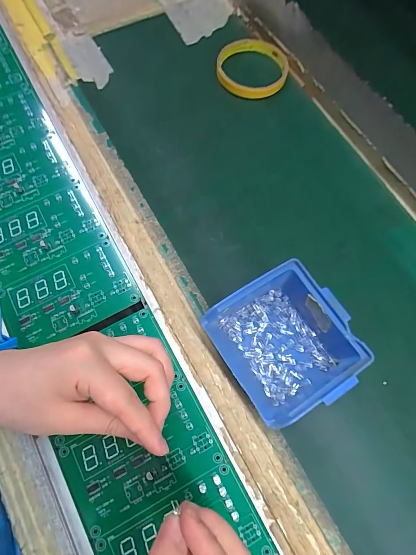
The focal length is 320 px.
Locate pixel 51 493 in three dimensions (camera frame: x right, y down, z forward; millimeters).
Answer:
(-126, 174, 233)

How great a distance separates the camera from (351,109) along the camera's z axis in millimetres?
357

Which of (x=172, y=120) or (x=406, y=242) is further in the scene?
(x=172, y=120)

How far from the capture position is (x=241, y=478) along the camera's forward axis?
247 mm

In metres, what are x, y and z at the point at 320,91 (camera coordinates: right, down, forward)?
(0.125, -0.205, 0.387)

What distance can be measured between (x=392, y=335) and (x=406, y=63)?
2.063 metres

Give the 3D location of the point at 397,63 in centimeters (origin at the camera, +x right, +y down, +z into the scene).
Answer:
(97.1, -108.9, 181.3)

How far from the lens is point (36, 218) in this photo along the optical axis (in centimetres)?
33.9

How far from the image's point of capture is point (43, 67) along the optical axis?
1.375 feet

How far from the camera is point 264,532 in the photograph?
0.777 ft

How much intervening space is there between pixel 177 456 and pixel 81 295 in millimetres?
174

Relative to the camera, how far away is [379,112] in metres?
0.329

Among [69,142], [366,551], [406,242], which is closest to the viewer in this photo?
[366,551]

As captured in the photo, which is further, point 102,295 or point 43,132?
point 43,132

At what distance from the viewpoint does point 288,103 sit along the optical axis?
39.3 cm

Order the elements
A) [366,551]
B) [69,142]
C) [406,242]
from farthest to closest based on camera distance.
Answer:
[69,142] > [406,242] > [366,551]

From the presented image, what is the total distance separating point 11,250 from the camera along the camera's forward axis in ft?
1.065

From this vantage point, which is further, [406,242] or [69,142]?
[69,142]

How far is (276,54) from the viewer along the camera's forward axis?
417 mm

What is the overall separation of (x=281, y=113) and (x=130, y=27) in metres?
0.243

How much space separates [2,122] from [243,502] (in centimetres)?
48.9

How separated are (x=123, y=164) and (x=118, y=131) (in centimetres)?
4.4

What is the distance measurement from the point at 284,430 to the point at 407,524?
0.371 ft
